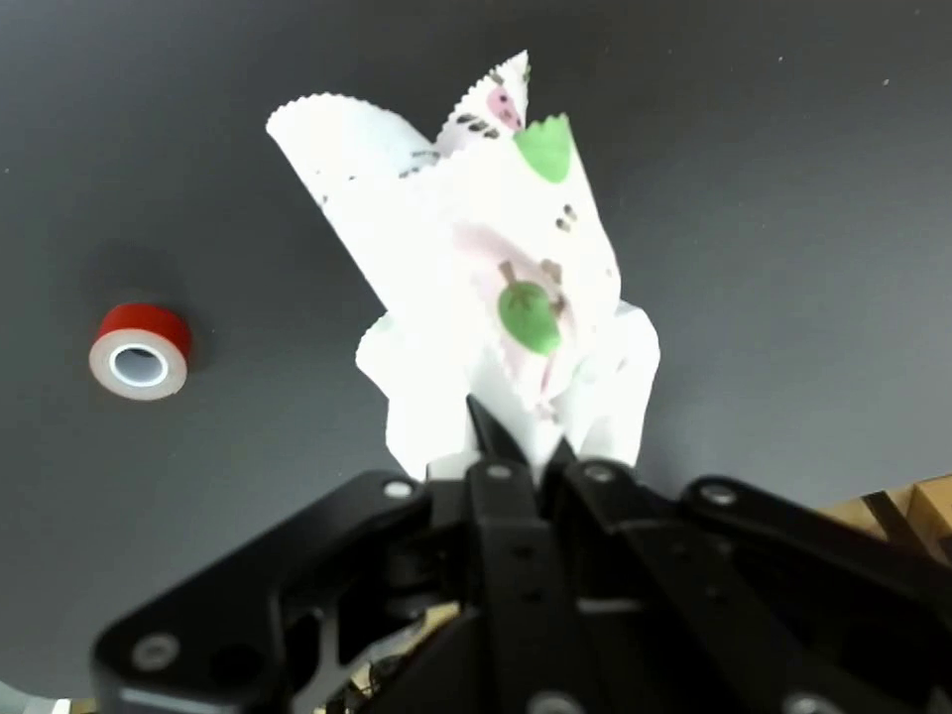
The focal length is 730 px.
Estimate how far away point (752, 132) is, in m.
0.356
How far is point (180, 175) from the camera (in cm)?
35.2
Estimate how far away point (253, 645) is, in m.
0.087
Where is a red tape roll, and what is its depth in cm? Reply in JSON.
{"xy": [138, 358], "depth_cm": 40.9}
